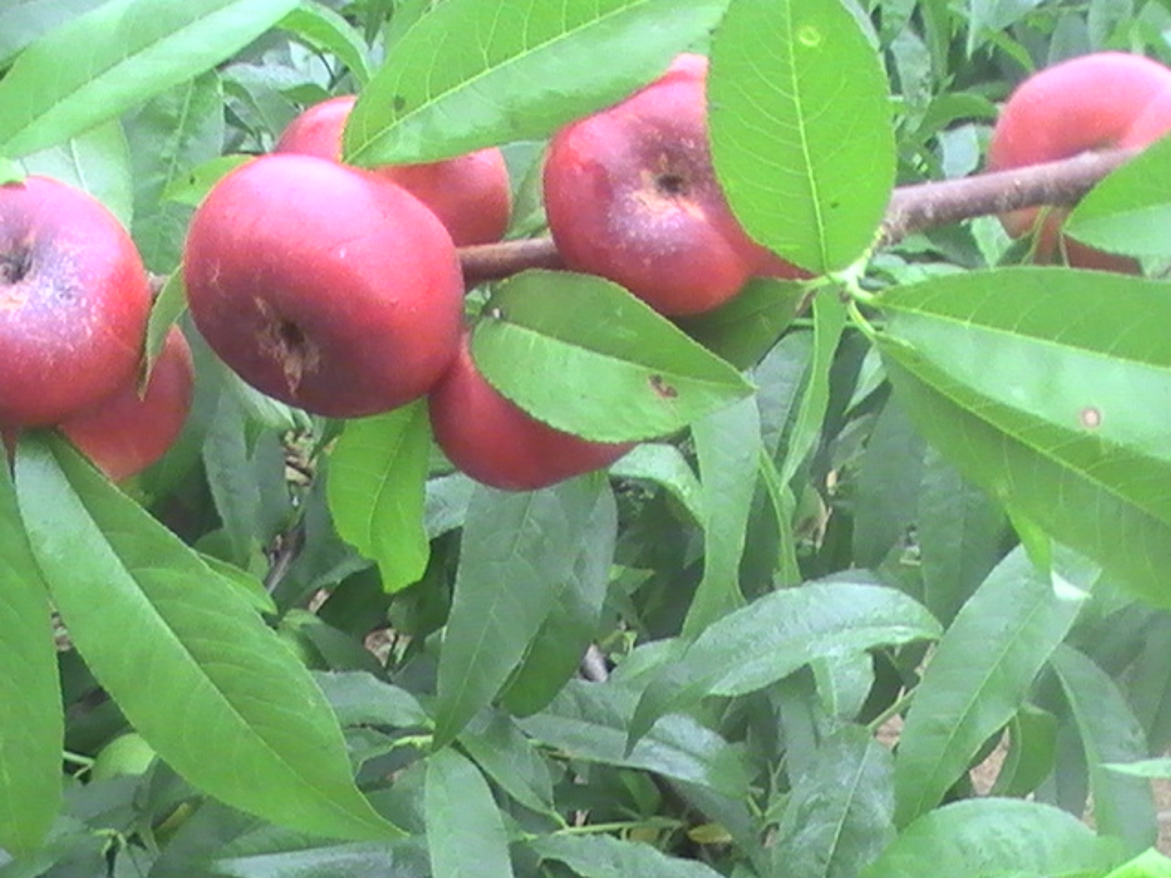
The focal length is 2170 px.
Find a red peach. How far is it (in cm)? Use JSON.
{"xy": [322, 286], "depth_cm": 45.4}
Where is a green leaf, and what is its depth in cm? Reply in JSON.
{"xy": [185, 655], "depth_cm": 50.6}
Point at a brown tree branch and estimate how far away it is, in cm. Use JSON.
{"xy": [899, 211], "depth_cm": 50.7}
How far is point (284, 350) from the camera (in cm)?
47.0
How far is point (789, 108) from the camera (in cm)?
45.9
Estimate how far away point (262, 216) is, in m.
0.453
